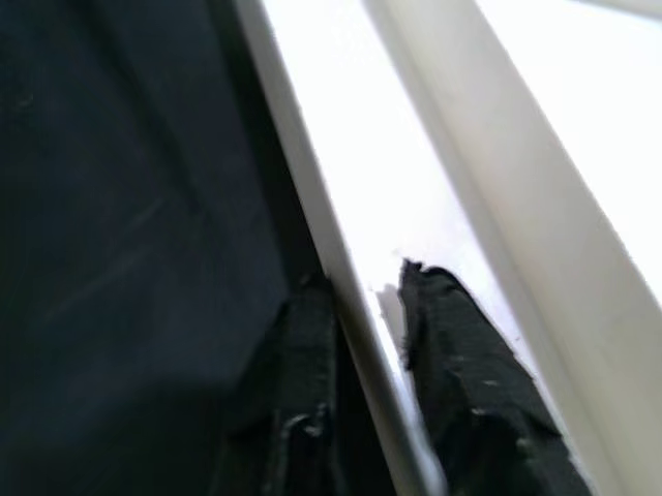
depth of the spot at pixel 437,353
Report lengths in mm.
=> The spot at pixel 437,353 sits about 69 mm away.
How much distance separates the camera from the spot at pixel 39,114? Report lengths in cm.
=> 10.8 cm or so.
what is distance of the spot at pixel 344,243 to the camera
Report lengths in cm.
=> Its depth is about 9.7 cm.
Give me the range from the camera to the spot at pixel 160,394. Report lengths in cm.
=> Maybe 9.0 cm.
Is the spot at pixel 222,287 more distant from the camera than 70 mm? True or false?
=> True
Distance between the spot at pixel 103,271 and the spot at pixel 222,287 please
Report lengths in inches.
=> It comes to 1.1 in.
